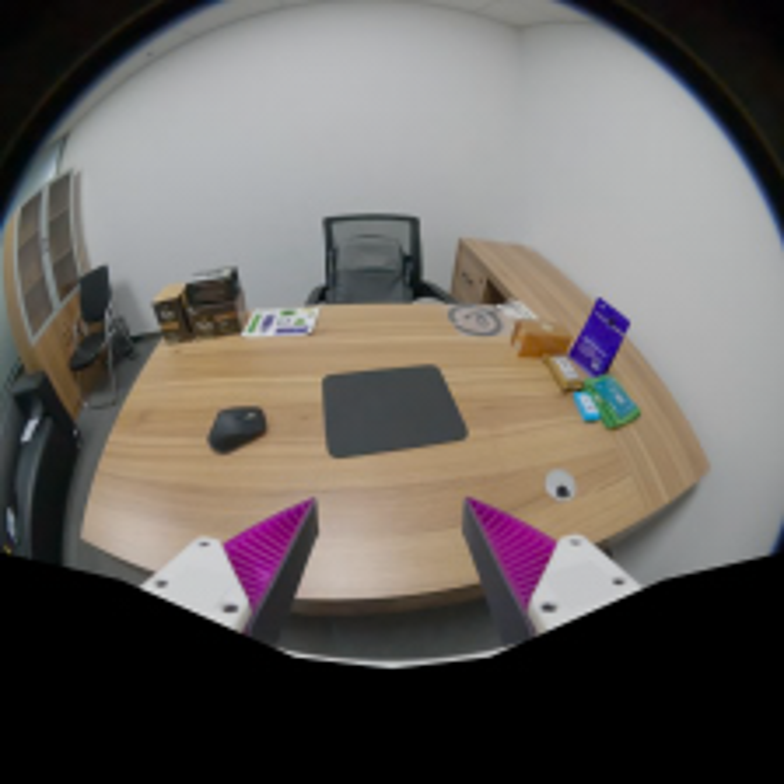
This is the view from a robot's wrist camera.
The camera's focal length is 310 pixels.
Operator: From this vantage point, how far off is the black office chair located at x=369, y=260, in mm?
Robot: 1150
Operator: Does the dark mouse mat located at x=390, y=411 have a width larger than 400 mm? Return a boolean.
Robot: False
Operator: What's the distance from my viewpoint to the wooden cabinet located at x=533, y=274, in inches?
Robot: 47.4
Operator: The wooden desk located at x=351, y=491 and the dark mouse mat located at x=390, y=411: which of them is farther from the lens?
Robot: dark mouse mat
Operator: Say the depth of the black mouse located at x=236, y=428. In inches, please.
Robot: 18.9
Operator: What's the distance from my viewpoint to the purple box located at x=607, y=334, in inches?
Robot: 25.4
